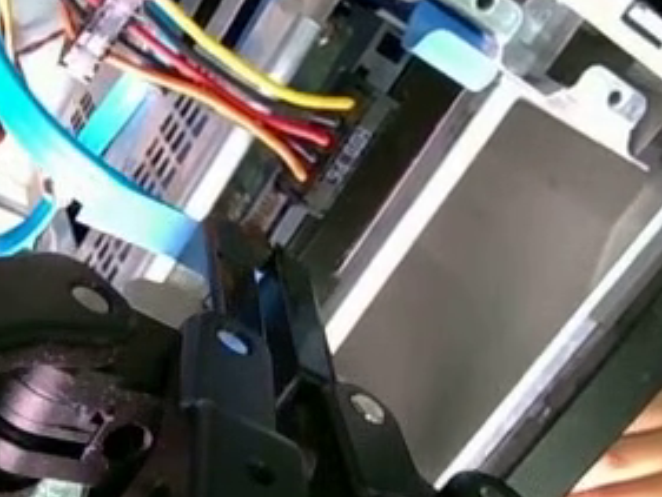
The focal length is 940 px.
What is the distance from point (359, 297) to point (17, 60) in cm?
15.2

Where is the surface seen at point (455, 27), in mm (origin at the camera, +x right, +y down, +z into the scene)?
(21, -39, 175)

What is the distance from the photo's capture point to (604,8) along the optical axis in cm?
17.1

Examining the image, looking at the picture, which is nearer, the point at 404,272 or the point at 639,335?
the point at 639,335

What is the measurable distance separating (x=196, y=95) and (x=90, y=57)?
0.019 m

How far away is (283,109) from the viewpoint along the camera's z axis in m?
0.169

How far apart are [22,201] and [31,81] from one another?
0.144ft

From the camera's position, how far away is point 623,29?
0.571 feet

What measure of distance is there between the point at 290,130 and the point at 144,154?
63 mm

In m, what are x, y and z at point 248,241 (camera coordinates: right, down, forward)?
(-0.014, -0.001, 0.158)

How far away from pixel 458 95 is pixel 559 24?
0.022m

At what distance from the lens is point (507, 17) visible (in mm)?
177

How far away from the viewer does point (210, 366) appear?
0.366ft

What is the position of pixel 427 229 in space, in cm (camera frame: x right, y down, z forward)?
(2.8, -0.5, 29.4)

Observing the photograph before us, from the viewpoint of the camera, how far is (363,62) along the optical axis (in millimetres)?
177

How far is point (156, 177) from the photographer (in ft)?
0.681

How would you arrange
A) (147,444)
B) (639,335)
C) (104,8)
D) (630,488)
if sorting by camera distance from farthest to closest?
1. (630,488)
2. (639,335)
3. (104,8)
4. (147,444)

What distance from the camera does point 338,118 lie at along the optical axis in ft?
0.564

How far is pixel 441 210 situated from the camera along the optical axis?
29.2cm

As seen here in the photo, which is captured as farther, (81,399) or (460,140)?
(460,140)

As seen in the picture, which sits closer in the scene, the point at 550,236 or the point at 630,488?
the point at 550,236

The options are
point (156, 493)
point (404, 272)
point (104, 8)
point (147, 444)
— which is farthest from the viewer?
point (404, 272)
